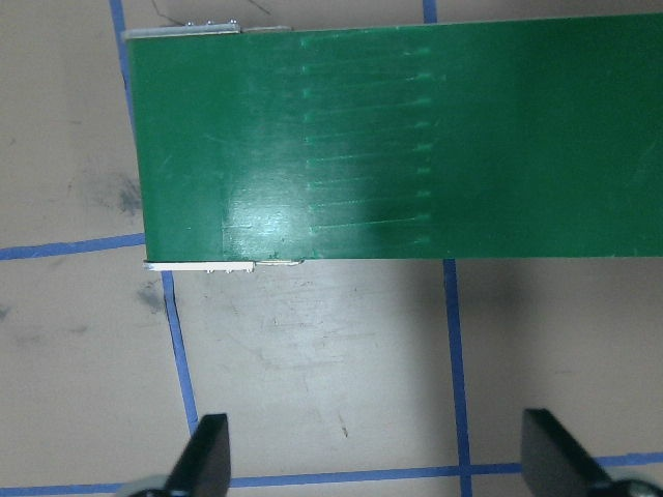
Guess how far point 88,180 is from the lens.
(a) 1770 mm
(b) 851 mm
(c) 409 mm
c

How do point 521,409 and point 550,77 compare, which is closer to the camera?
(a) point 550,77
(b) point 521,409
a

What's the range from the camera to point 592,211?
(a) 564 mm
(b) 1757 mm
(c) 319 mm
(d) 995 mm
c

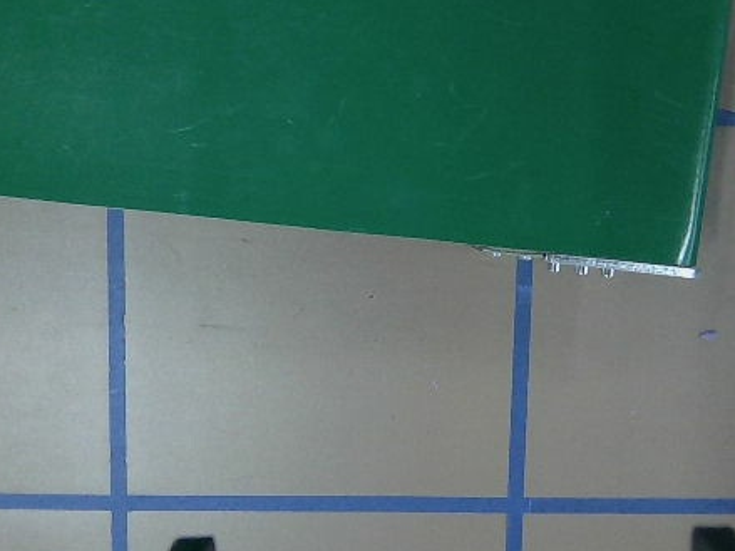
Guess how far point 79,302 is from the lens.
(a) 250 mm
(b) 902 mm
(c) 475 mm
c

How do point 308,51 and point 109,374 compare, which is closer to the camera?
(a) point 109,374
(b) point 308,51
b

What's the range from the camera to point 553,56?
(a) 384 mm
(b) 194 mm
a

